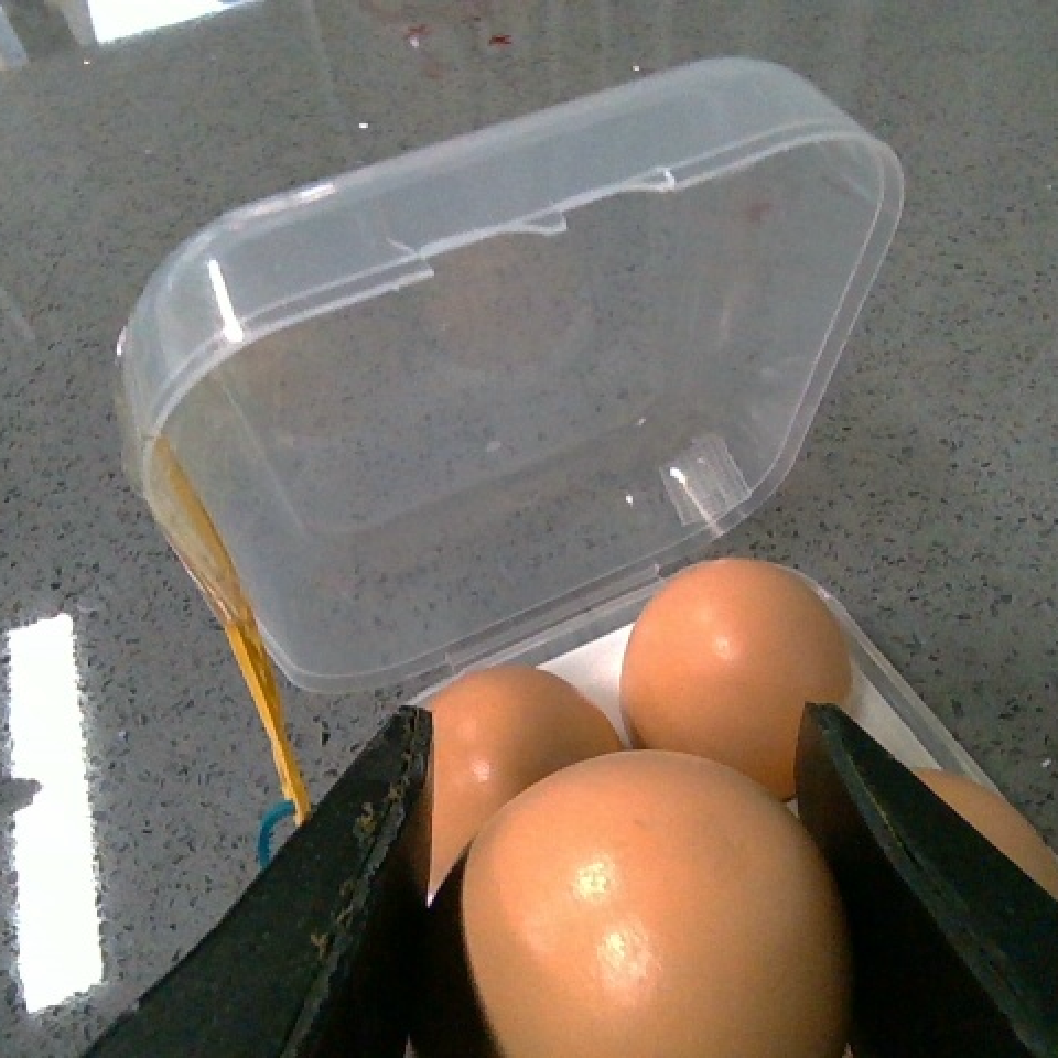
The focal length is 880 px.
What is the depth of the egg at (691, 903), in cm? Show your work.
Physical span ≈ 3.5 cm
Endpoints: (450, 903), (838, 903)
Span in pixels = 838 - 450 = 388 px
Depth = focal length · physical span / span in pixels = 880 · 3.5 / 388 = 7.9 cm
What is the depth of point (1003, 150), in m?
0.339
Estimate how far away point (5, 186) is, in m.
0.422
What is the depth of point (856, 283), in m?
0.127
